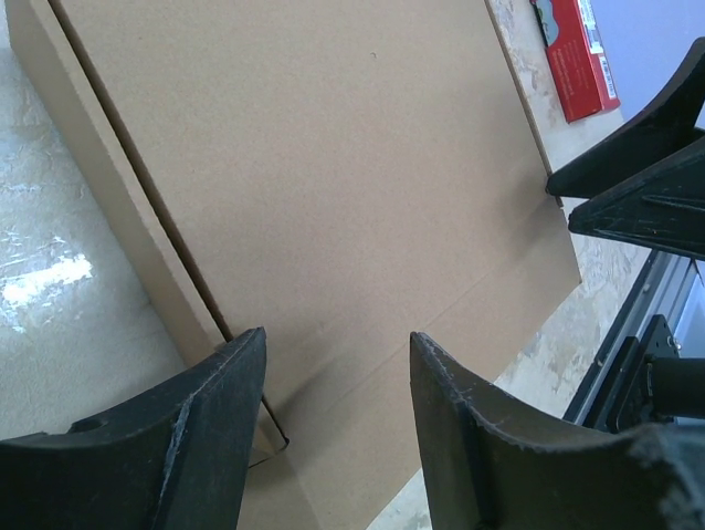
Which has the larger distance to the camera, the spot at (395, 178) or the spot at (82, 362)?
The spot at (395, 178).
Hey, which is nearer the camera, the spot at (169, 364) or the spot at (265, 405)?
The spot at (265, 405).
the depth at the spot at (452, 225)? (Unit: metres)
Roughly 0.228 metres.
How far are the spot at (265, 405) and the spot at (324, 162) from each other? (Unit: metres)
Roughly 0.099 metres.
Based on this photo, what's the distance between the spot at (253, 91) and the spot at (395, 178)? (Unit: metres)
Roughly 0.075 metres.
Give the depth of the spot at (253, 91) relative to the camera. (Unit: metres)
Roughly 0.166 metres.
Quick one: depth of the spot at (324, 162)? (Unit: metres)
Roughly 0.182 metres.
